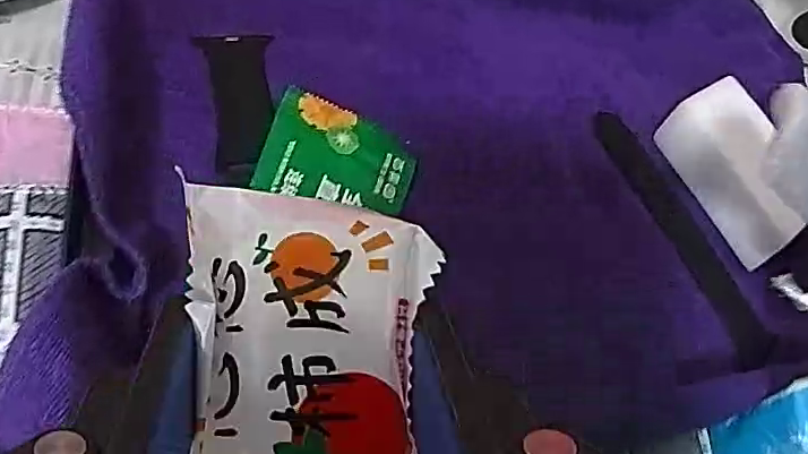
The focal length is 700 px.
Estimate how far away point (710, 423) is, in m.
0.202
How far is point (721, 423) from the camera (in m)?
0.216
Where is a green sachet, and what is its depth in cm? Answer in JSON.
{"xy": [338, 161], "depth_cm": 24.5}
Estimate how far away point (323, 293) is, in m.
0.111
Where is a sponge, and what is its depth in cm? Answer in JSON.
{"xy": [727, 181], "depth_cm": 26.1}
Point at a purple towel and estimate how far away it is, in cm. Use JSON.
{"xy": [495, 79], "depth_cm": 29.6}
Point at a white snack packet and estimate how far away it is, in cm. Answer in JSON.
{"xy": [302, 362], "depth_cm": 10.8}
